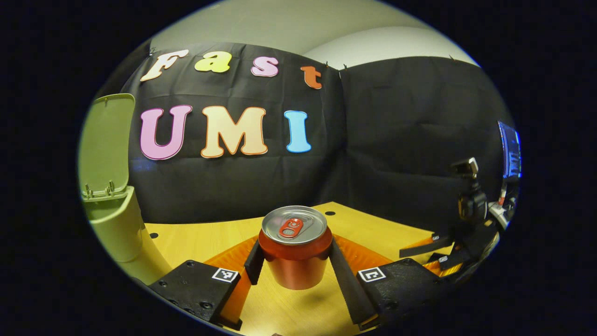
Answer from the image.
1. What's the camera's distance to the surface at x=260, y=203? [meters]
0.735 meters.
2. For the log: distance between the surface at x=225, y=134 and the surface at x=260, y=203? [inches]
17.1 inches.
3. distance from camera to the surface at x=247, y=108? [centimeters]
67.2 centimeters.
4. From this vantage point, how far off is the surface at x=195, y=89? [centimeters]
50.0 centimeters.
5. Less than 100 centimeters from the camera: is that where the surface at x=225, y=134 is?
Yes.
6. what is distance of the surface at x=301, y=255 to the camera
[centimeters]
9.5 centimeters.
